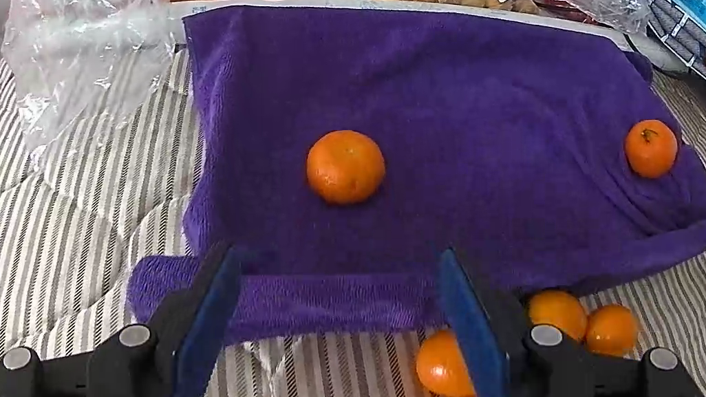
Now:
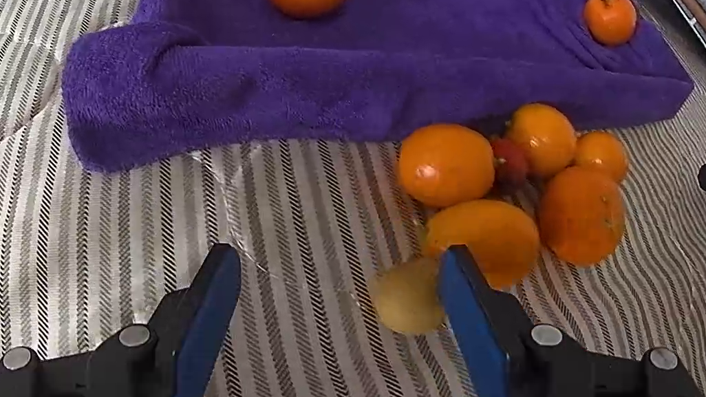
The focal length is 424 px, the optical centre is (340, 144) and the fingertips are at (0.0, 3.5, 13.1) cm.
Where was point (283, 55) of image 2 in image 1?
[321, 281]
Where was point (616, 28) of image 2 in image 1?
[656, 163]
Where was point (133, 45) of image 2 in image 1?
[186, 278]
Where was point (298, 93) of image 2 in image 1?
[331, 308]
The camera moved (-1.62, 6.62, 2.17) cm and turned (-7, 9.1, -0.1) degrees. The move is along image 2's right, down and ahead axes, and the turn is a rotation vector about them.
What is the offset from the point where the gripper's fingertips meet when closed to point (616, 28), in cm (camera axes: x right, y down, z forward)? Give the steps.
Match in image 1: (656, 163)
Lens distortion: too large to triangulate
Depth by eye ≈ 24.9 cm
Right of the camera ≈ 19.9 cm
Down from the camera ≈ -8.3 cm
From the fingertips = (right, down, depth) - fingertips = (19.9, -8.3, 24.9) - (0.0, 3.5, 13.1) = (19.9, -11.8, 11.8) cm
Between the fingers? no
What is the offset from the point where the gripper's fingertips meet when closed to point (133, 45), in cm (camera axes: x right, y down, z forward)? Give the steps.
Match in image 1: (186, 278)
Lens distortion: too large to triangulate
Depth by eye ≈ 12.3 cm
Right of the camera ≈ -6.7 cm
Down from the camera ≈ -3.2 cm
From the fingertips = (right, down, depth) - fingertips = (-6.7, -3.2, 12.3) - (0.0, 3.5, 13.1) = (-6.7, -6.7, -0.8) cm
Between the fingers? no
